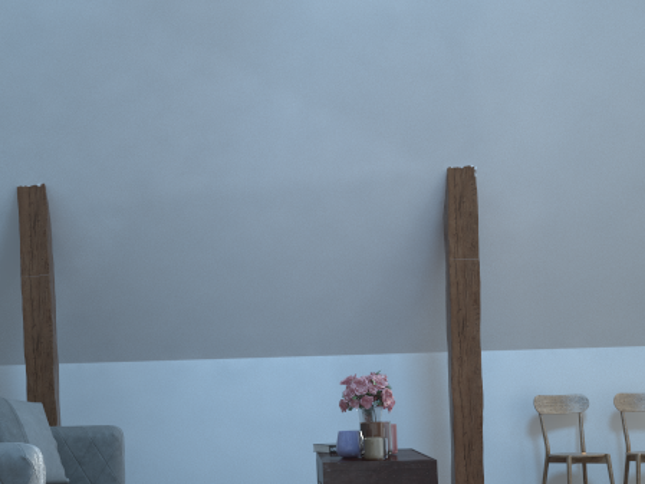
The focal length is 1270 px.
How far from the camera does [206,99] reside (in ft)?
20.7

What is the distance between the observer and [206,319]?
23.3 ft

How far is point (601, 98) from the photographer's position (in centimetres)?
644

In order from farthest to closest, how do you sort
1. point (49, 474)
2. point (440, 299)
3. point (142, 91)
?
1. point (440, 299)
2. point (142, 91)
3. point (49, 474)

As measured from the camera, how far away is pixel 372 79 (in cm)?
631

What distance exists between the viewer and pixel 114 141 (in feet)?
21.1

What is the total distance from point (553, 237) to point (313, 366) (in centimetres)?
150

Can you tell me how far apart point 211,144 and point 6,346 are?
178 centimetres

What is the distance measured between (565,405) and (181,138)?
2599 millimetres

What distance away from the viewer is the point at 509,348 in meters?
7.30

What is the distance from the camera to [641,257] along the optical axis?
6993mm

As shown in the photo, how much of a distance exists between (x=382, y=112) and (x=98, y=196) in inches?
60.2

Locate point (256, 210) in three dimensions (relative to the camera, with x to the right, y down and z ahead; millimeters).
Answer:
(-349, -166, 6704)

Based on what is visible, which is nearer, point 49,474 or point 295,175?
point 49,474

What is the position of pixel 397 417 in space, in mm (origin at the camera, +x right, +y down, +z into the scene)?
(414, 986, 7245)

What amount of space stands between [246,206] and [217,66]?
2.68 feet

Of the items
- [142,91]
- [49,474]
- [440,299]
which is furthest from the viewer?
[440,299]

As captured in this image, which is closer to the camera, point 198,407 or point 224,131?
point 224,131

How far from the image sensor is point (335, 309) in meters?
7.09

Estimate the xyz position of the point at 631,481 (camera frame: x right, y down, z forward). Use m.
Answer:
(1.69, 1.32, 7.25)

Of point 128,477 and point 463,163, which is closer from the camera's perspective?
point 463,163

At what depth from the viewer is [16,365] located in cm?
721

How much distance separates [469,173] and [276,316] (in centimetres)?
134
